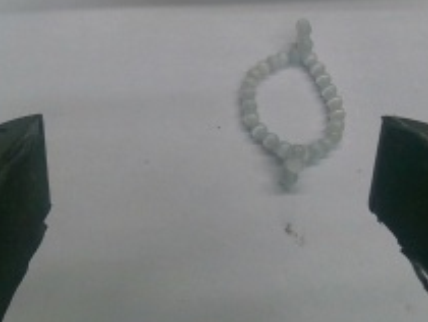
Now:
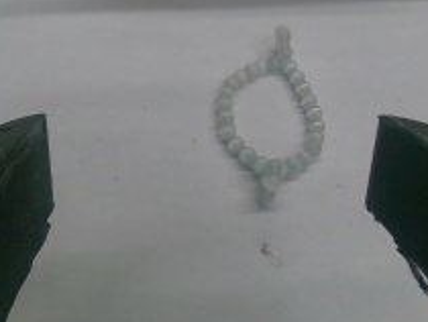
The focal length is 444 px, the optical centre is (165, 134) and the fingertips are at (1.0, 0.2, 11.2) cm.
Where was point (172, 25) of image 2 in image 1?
[195, 19]
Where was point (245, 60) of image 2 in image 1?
[267, 52]
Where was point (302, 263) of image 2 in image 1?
[325, 242]
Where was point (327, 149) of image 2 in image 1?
[347, 136]
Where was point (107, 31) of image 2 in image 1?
[132, 26]
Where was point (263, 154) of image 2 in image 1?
[286, 140]
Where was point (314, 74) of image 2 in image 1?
[334, 66]
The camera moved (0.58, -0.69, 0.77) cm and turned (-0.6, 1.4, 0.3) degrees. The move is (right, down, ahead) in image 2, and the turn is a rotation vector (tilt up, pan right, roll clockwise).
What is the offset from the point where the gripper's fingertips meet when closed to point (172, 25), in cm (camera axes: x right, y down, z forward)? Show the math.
Same point in image 1: (195, 19)
Lens distortion: small
Corrected for the turn = (195, 19) rotated by (0.6, -1.4, -0.3) degrees = (184, 14)
Disparity in x = 184 - 172 = 12 px
Pixels from centre = 184 - 165 = 19 px
Depth = (focal length × move right - pixels from centre × move ahead) / disparity = (444 × 0.58 - 19 × 0.77) / 12 = (257.52 - 14.63) / 12 = 242.89 / 12 = 20.2 cm
Right of the camera = (x - centre x) × depth / focal length = (172 - 165) × 20.2 / 444 = 0.3 cm
Down from the camera = (y - centre y) × depth / focal length = (25 - 134) × 20.2 / 444 = -5.0 cm
From the fingertips = (right, down, depth) - fingertips = (0.3, -5.0, 20.2) - (1.0, 0.2, 11.2) = (-0.7, -5.2, 9.0) cm
Would closing now pinch that exact spot? no
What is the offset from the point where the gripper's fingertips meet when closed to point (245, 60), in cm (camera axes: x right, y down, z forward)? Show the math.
Same point in image 1: (267, 52)
Lens distortion: small
Corrected for the turn = (267, 52) rotated by (0.6, -1.4, -0.3) degrees = (255, 47)
Disparity in y = 47 - 60 = -13 px
Pixels from centre = 47 - 134 = -87 px
Depth = (focal length × move down - pixels from centre × move ahead) / disparity = (444 × (-0.69) - (-87) × 0.77) / (-13) = (-306.36 - (-66.99)) / (-13) = -239.37 / (-13) = 18.4 cm
Right of the camera = (x - centre x) × depth / focal length = (245 - 165) × 18.4 / 444 = 3.3 cm
Down from the camera = (y - centre y) × depth / focal length = (60 - 134) × 18.4 / 444 = -3.1 cm
From the fingertips = (right, down, depth) - fingertips = (3.3, -3.1, 18.4) - (1.0, 0.2, 11.2) = (2.3, -3.3, 7.2) cm
Would closing now pinch that exact spot? no
